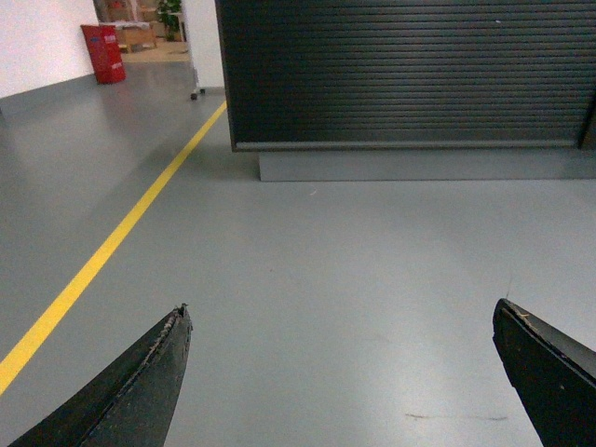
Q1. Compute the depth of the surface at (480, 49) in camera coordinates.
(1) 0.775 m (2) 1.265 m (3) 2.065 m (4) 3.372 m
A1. (2)

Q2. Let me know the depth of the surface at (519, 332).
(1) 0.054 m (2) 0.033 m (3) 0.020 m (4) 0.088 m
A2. (4)

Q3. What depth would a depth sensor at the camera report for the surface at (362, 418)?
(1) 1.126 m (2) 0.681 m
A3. (2)

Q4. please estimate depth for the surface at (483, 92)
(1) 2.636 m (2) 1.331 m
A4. (2)

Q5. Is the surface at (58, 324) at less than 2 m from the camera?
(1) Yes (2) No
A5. (1)

